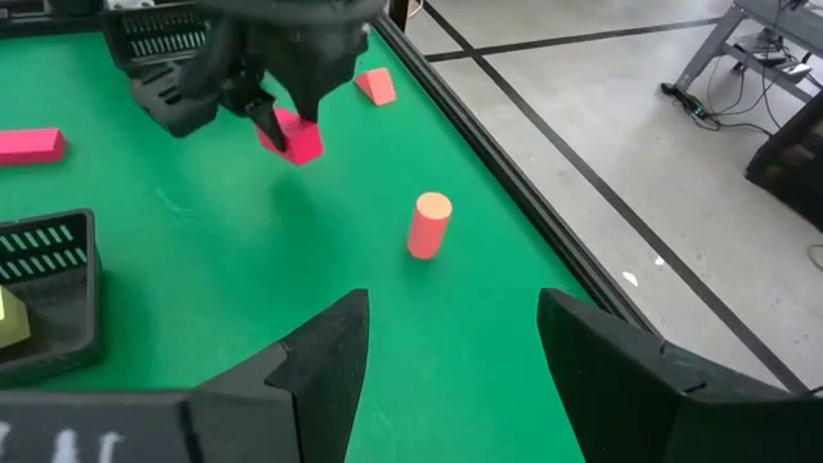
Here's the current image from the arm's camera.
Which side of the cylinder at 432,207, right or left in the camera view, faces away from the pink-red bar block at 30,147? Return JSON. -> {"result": "right"}
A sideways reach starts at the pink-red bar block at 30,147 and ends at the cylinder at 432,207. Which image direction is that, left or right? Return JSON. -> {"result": "right"}
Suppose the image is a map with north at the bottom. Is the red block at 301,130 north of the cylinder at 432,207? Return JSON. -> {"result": "no"}
